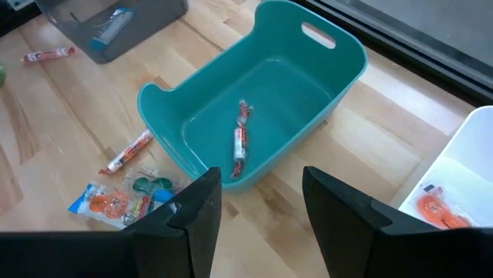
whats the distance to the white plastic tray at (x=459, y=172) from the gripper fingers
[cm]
24.5
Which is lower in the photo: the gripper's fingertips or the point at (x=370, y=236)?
the point at (x=370, y=236)
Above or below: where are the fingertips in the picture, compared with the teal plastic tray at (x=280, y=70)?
below
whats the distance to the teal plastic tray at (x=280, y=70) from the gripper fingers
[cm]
24.6
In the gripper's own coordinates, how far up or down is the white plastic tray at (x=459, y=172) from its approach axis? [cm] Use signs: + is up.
-6.5
